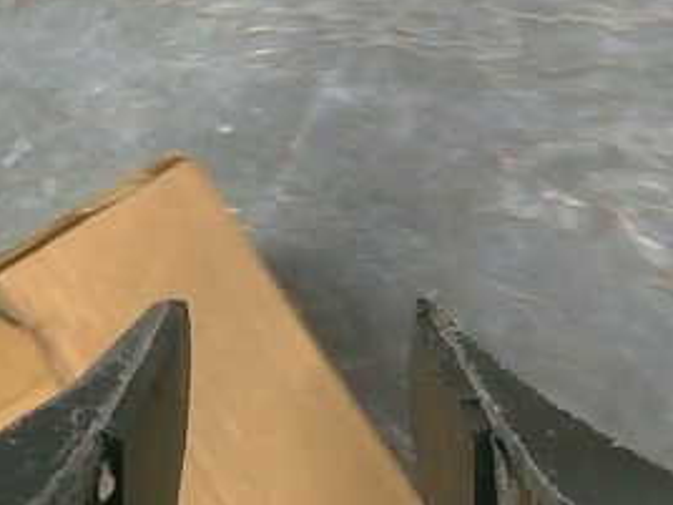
[INFO] the spot at 269,290 camera distance (mm): 205
[INFO] the spot at 156,368 camera distance (mm): 119
[INFO] the spot at 433,43 camera distance (mm): 304
[INFO] the spot at 352,139 camera distance (mm): 301
[INFO] the spot at 518,496 camera distance (mm): 82
